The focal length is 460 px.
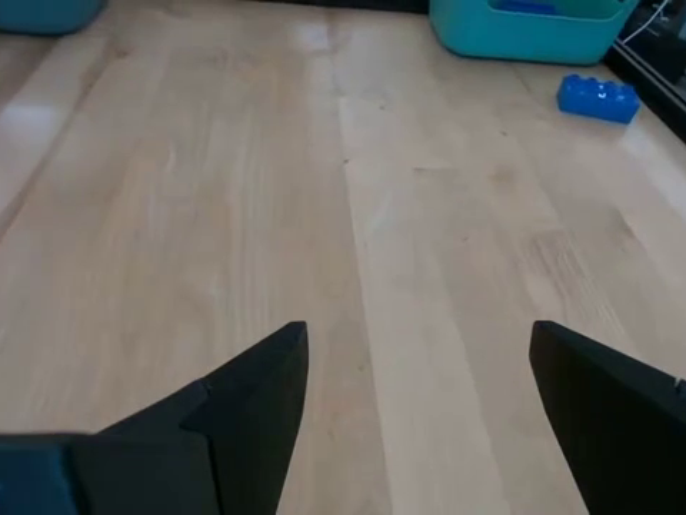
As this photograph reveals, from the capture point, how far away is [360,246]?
10.22 inches

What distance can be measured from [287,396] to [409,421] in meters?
0.12

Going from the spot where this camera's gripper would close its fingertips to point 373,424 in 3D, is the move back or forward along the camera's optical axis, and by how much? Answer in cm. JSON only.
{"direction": "forward", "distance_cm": 8.1}

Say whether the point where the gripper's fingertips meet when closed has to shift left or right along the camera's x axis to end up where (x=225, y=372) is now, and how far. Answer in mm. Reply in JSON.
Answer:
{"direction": "left", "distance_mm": 38}

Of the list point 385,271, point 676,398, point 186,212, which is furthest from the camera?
point 186,212

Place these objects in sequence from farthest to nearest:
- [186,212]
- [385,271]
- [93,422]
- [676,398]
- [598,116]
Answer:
1. [598,116]
2. [186,212]
3. [385,271]
4. [93,422]
5. [676,398]

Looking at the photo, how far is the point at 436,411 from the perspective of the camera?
19.4 cm

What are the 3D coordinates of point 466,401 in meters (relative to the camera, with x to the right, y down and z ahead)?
(0.054, 0.063, 0.198)

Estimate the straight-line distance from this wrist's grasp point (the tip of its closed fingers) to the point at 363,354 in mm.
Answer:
107

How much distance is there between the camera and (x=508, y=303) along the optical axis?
0.781ft

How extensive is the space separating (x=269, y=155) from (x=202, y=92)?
0.323 ft

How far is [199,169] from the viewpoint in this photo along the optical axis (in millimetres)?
297

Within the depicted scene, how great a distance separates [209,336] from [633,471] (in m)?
0.18

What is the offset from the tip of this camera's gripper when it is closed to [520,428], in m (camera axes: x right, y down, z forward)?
(0.057, 0.053, 0.083)

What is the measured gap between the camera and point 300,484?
0.17 metres

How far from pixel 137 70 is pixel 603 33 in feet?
1.39

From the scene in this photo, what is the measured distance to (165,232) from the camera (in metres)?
0.26

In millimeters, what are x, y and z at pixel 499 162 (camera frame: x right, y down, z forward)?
(114, -69, 330)

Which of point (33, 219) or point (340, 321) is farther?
point (33, 219)

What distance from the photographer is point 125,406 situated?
0.19 meters

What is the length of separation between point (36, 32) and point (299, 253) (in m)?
0.33

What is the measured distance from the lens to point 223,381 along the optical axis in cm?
7.5

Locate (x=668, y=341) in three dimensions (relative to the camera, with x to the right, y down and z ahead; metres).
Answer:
(0.169, 0.044, 0.227)

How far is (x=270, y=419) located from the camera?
0.08 m

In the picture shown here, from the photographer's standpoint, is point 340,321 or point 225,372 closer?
point 225,372

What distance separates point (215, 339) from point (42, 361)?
0.07 metres

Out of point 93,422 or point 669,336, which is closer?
point 93,422
